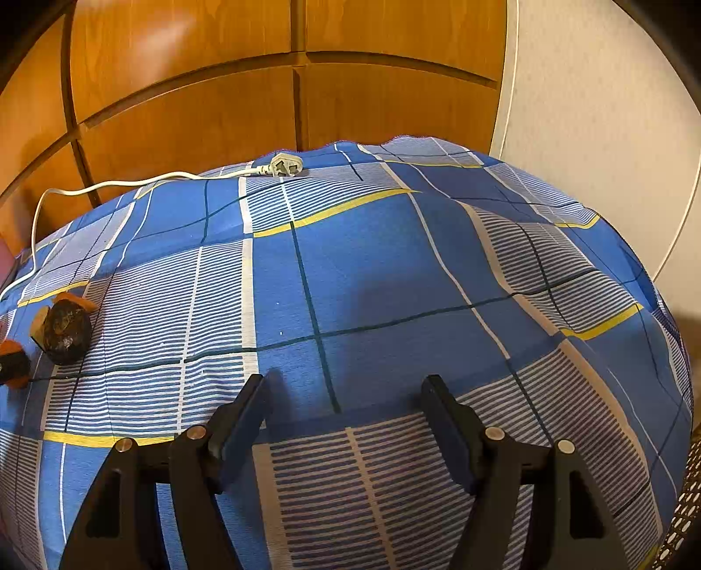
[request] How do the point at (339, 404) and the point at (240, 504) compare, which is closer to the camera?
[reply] point at (240, 504)
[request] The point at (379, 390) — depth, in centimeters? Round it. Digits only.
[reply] 12
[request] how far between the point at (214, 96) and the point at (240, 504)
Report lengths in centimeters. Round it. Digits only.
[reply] 45
